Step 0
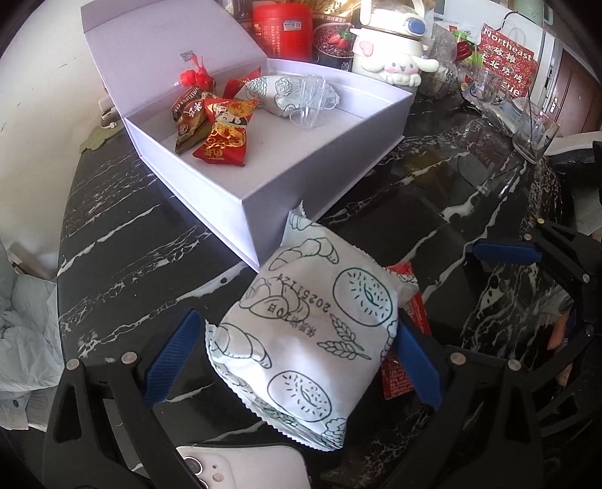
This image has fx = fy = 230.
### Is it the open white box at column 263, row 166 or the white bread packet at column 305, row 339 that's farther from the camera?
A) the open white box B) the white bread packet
A)

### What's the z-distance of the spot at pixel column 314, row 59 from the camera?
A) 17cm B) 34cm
B)

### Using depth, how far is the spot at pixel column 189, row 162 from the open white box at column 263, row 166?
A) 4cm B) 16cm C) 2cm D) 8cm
D)

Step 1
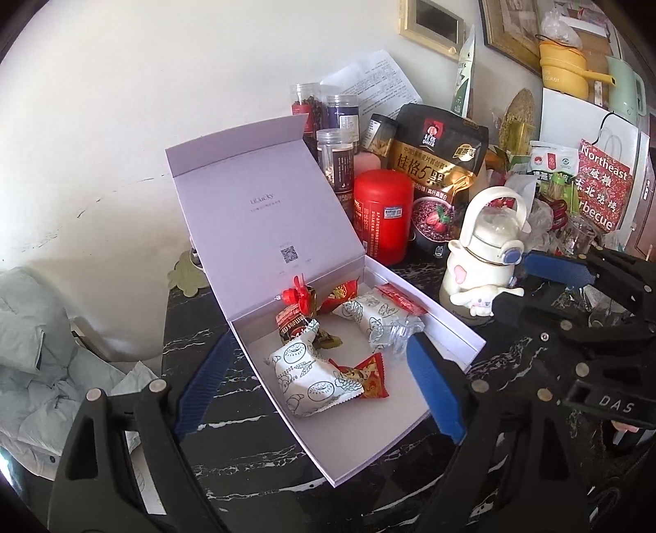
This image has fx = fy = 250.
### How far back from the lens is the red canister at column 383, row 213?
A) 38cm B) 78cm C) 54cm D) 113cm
A)

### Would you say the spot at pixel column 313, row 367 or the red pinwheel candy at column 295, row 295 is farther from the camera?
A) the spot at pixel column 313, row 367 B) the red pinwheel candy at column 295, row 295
B)

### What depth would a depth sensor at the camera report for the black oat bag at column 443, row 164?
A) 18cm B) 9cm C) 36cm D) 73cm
C)

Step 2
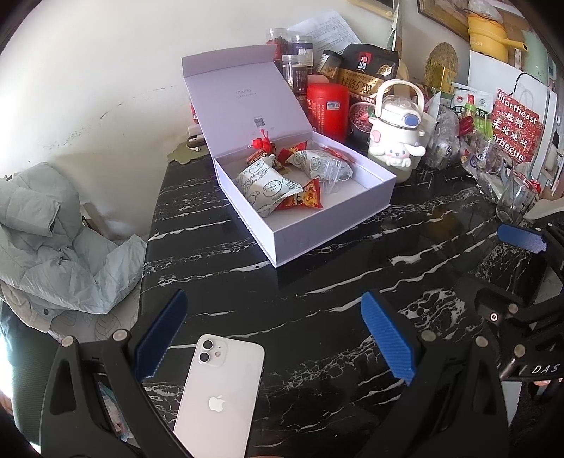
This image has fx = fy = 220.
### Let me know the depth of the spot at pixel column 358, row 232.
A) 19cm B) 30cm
B)

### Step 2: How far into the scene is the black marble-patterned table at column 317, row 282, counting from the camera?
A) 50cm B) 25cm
B)

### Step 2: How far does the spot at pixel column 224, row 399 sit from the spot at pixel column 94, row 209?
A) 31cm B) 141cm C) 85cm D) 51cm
C)

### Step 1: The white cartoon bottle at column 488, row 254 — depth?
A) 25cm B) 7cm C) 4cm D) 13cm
A)

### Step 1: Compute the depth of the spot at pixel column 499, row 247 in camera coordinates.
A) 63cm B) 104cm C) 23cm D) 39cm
C)

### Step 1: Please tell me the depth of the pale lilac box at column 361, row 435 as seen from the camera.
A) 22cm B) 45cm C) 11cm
A)

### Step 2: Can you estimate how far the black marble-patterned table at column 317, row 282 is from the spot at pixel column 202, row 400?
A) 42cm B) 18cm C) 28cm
B)

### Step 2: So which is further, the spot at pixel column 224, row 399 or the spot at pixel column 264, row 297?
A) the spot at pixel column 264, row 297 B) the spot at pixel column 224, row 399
A)

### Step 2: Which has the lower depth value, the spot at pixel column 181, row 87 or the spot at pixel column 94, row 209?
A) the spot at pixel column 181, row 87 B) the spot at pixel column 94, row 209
A)

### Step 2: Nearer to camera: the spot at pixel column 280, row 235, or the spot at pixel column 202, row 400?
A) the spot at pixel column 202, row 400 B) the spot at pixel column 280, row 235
A)

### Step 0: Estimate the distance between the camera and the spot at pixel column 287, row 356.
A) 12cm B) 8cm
B)

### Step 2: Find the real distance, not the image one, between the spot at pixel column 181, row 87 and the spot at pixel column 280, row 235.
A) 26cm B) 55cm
B)

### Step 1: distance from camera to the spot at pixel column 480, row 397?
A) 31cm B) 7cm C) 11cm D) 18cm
B)

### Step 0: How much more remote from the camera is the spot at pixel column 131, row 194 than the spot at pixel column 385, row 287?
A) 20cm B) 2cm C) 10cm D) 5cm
C)

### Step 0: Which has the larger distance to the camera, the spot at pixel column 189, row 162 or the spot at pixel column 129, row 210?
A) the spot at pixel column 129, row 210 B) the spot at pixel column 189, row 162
B)

